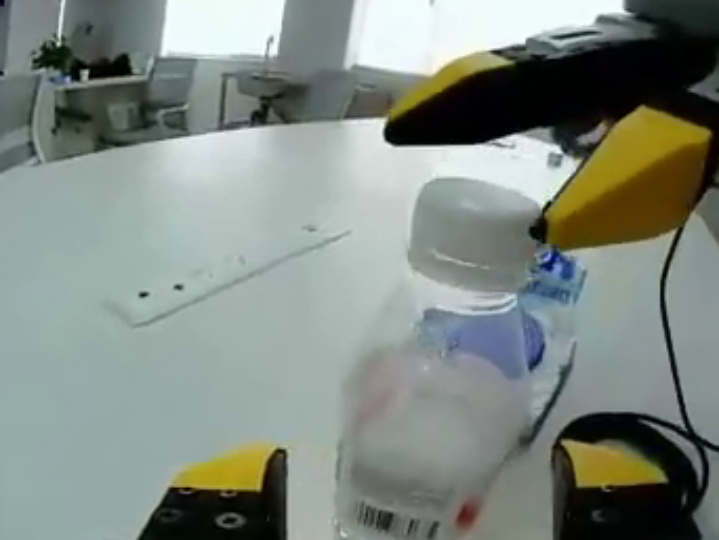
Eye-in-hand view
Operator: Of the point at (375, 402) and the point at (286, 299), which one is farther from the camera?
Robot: the point at (286, 299)
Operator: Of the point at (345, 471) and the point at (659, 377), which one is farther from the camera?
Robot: the point at (659, 377)
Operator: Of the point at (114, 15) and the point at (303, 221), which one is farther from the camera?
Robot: the point at (114, 15)
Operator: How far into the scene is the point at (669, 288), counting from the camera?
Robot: about 19 inches
